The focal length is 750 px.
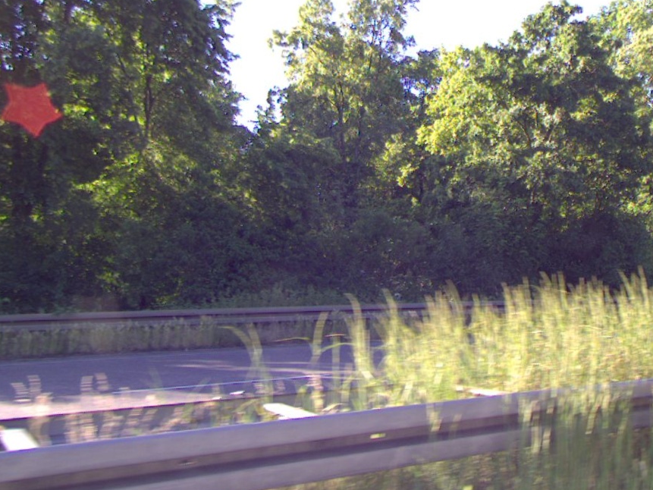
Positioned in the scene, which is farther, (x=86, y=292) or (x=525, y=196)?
(x=525, y=196)

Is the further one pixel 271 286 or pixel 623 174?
pixel 623 174

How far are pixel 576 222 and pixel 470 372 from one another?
2137 centimetres

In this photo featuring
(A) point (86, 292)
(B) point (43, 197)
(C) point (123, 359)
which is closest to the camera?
(C) point (123, 359)

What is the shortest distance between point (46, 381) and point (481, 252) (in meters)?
14.2

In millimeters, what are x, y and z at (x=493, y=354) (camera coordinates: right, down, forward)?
(1068, 675, 4754)

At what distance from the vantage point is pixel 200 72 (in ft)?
67.4

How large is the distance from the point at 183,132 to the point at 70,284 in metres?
4.72

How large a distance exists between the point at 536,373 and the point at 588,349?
345mm

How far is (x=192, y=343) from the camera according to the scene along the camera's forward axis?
1469 centimetres

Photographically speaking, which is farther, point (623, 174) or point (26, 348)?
point (623, 174)

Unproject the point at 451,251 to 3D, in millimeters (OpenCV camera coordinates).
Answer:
(3481, 177, 20698)

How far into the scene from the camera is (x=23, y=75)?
1739cm

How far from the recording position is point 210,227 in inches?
758

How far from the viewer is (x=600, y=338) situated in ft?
14.2

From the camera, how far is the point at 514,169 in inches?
853

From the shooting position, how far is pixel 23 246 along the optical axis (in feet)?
62.6

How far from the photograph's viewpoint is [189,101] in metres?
20.2

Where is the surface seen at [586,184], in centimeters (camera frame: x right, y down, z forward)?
(887, -198, 2521)

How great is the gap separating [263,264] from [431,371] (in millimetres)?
16325

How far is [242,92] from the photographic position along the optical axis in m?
55.1

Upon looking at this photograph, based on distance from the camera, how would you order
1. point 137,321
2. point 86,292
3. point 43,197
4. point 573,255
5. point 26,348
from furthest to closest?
point 573,255 > point 86,292 > point 43,197 > point 137,321 > point 26,348

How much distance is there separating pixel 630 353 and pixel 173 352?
9622 mm
